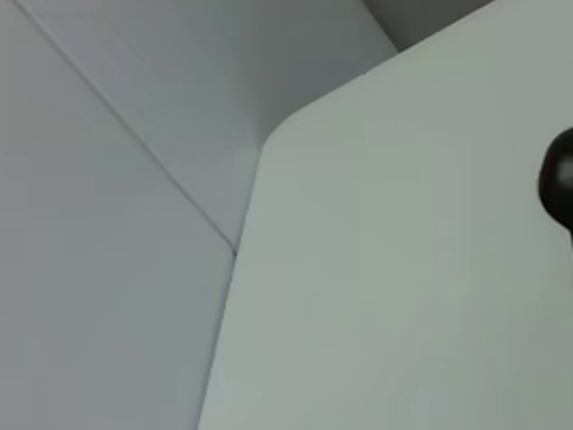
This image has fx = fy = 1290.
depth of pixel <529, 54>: 58.2 centimeters.
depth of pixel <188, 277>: 61.4 centimeters.
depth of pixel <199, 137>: 67.2 centimeters.
